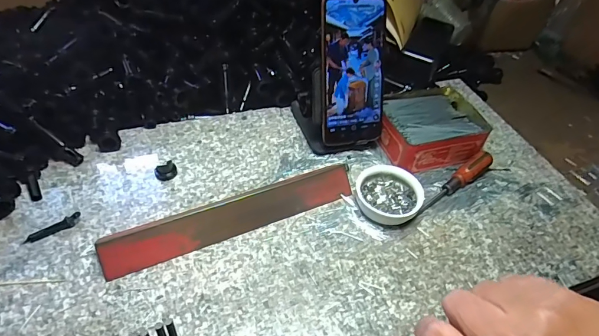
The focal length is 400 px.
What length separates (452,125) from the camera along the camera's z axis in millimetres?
520

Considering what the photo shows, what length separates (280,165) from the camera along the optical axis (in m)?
0.49

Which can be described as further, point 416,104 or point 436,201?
point 416,104

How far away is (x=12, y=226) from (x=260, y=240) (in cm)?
24.3

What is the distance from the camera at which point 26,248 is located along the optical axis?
1.273ft

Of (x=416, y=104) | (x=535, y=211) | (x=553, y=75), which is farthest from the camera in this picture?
(x=553, y=75)

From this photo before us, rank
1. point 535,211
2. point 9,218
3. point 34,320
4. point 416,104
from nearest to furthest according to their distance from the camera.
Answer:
point 34,320 < point 9,218 < point 535,211 < point 416,104

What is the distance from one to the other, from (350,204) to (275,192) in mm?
88

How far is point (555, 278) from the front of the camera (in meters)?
0.41

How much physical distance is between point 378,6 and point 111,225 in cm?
36.9

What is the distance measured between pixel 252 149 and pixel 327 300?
0.22m

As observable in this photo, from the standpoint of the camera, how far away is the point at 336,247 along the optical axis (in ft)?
1.35

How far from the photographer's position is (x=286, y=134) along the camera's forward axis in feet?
1.75

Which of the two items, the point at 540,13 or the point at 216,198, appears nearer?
the point at 216,198

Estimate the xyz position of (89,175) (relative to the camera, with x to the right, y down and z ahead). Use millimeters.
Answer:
(-236, 8, 459)

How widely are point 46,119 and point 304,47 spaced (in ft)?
1.15

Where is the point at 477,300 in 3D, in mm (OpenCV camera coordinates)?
(98, 73, 218)

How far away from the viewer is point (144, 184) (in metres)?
0.46

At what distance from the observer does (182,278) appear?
14.78 inches

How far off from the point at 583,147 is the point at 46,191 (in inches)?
28.36

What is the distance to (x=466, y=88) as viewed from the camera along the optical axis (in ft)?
2.11

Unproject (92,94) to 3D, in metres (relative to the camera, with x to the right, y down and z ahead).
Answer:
(-0.260, -0.093, 0.515)

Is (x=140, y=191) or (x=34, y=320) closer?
(x=34, y=320)
